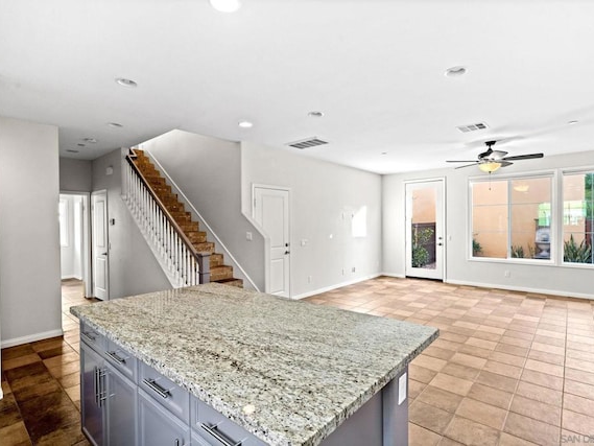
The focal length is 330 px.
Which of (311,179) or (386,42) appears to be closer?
(386,42)

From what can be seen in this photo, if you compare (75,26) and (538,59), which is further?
(538,59)

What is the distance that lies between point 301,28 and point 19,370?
4091mm

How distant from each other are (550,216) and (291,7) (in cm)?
674

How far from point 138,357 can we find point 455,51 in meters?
2.79

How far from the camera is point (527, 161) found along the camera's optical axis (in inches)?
254

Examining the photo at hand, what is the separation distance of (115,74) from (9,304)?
3.18 metres

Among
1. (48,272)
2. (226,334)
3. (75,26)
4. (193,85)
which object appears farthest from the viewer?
(48,272)

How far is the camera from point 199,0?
1.88 meters

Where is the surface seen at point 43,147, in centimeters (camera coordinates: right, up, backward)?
(-320, 95, -424)

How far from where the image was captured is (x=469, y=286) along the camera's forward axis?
710cm

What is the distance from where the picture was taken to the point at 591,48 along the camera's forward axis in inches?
92.3

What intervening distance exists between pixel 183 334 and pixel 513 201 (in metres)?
7.29

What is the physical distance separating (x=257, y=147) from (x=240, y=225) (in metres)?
1.28

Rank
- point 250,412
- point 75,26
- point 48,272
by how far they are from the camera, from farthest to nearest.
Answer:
point 48,272
point 75,26
point 250,412

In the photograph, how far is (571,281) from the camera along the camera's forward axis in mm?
6066

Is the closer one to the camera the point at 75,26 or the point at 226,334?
the point at 226,334

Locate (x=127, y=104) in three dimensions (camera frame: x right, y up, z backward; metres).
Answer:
(-1.79, 1.25, -3.53)

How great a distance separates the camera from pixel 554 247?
6242 millimetres

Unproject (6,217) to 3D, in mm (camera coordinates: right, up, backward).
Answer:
(-3431, 62, -3979)

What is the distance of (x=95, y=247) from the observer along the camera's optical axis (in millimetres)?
6517

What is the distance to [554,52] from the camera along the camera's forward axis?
2.41 metres

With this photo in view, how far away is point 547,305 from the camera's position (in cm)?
551
